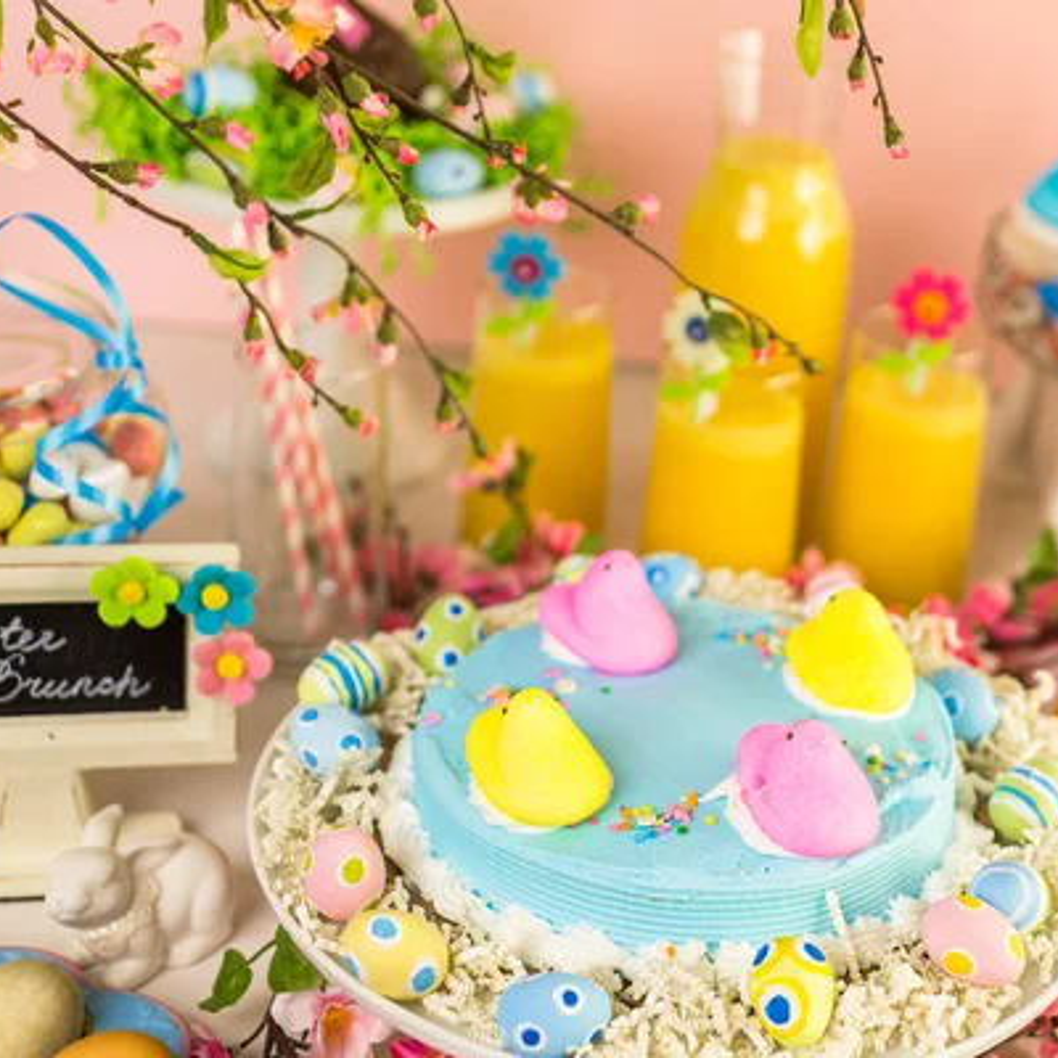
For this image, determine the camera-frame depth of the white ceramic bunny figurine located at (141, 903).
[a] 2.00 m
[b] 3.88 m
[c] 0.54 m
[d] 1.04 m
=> d
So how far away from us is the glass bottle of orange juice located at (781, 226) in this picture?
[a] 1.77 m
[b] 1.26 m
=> b
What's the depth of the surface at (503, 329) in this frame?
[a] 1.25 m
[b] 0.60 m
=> a
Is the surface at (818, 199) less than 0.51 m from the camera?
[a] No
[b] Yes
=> a
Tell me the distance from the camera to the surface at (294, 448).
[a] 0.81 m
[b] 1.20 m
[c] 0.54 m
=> b
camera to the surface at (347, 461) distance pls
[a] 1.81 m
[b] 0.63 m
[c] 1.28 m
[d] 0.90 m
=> c
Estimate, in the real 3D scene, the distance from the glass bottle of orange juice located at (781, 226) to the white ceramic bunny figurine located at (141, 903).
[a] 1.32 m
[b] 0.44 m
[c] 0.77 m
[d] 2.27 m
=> b
